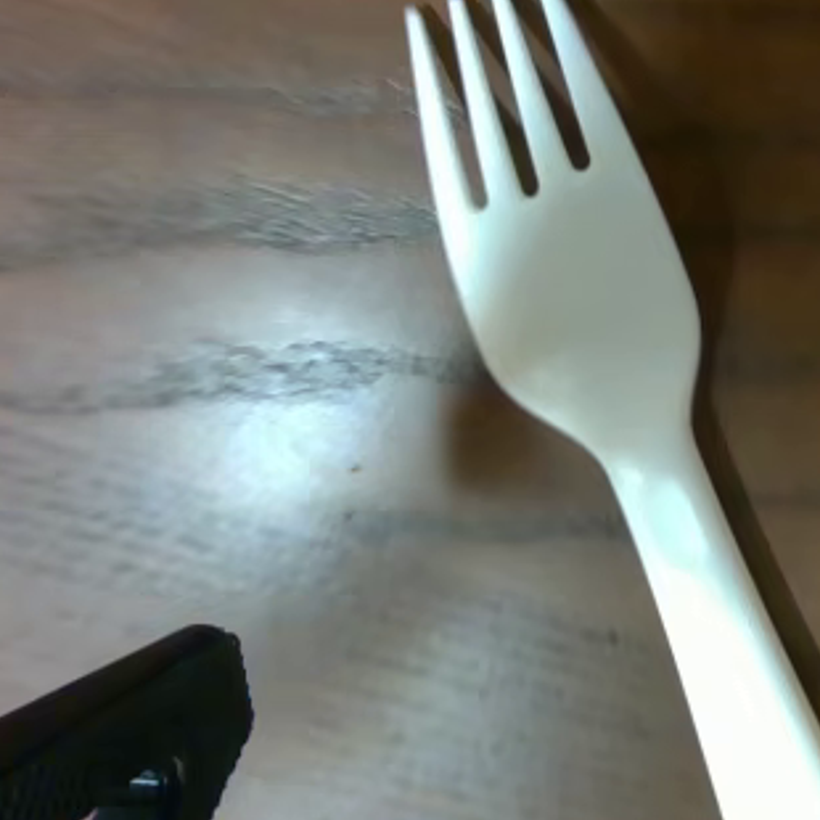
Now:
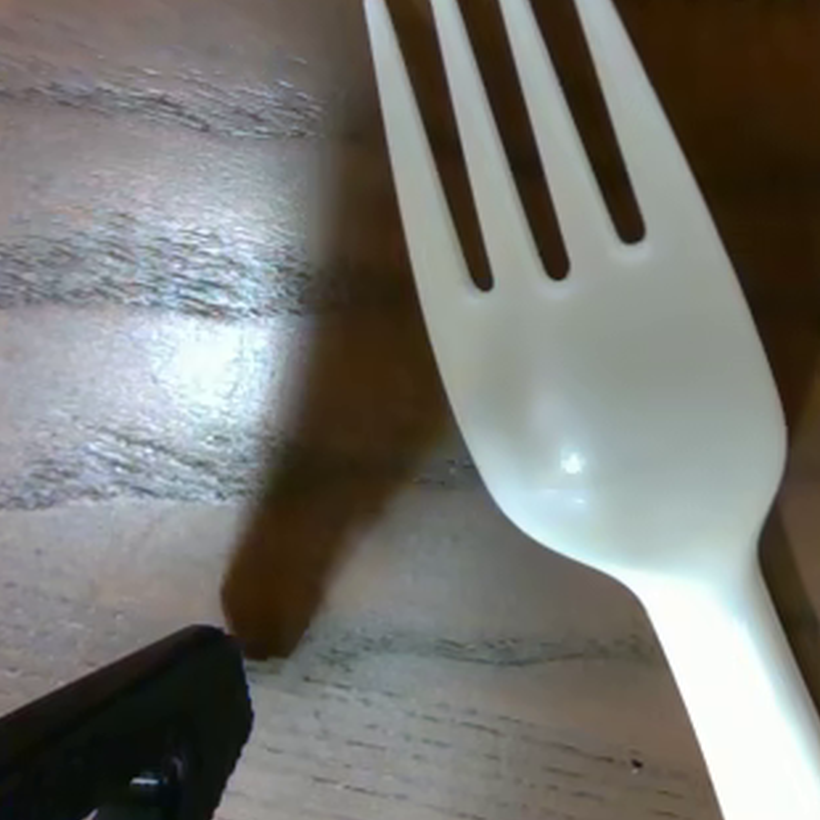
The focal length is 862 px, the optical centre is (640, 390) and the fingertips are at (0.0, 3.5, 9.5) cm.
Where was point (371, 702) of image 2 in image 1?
[399, 579]
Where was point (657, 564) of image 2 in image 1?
[610, 424]
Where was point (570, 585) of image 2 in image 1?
[558, 466]
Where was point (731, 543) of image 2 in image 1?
[665, 408]
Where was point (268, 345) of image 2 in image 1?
[335, 269]
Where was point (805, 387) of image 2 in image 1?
[724, 294]
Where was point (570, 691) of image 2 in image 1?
[558, 568]
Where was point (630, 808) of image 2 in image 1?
[609, 684]
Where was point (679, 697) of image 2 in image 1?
[644, 572]
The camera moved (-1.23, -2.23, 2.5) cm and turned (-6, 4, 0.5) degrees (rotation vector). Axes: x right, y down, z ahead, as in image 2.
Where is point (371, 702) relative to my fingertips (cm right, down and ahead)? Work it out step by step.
Same point in image 1: (399, 579)
Lens distortion: small
With the camera's turn undone = (399, 579) rotated by (6, -4, -0.5) degrees = (339, 492)
Parallax in y = 492 − 702 = -210 px
Pixels from centre = 492 − 390 = 102 px
Depth = (focal length × move down − pixels from centre × move ahead) / parallax = (862 × (-2.23) − 102 × 2.5) / (-210) = (-1922.26 − 255) / (-210) = -2177.26 / (-210) = 10.4 cm
Right of the camera = (x − centre x) × depth / focal length = (371 − 640) × 10.4 / 862 = -3.2 cm
Down from the camera = (y − centre y) × depth / focal length = (702 − 390) × 10.4 / 862 = 3.8 cm
Offset = (right, down, depth) − fingertips = (-3.2, 3.8, 10.4) − (0.0, 3.5, 9.5) = (-3.2, 0.3, 0.9) cm
Would the fingertips close on that exact spot? maybe
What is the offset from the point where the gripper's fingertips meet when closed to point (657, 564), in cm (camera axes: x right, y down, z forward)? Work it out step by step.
Same point in image 1: (610, 424)
Lens distortion: small
With the camera's turn undone = (610, 424) rotated by (6, -4, -0.5) degrees = (549, 334)
Parallax in y = 334 − 564 = -230 px
Pixels from centre = 334 − 390 = -56 px
Depth = (focal length × move down − pixels from centre × move ahead) / parallax = (862 × (-2.23) − (-56) × 2.5) / (-230) = (-1922.26 − (-140)) / (-230) = -1782.26 / (-230) = 7.7 cm
Right of the camera = (x − centre x) × depth / focal length = (657 − 640) × 7.7 / 862 = 0.2 cm
Down from the camera = (y − centre y) × depth / focal length = (564 − 390) × 7.7 / 862 = 1.6 cm
Offset = (right, down, depth) − fingertips = (0.2, 1.6, 7.7) − (0.0, 3.5, 9.5) = (0.2, -1.9, -1.8) cm
Would the fingertips close on that exact spot? no
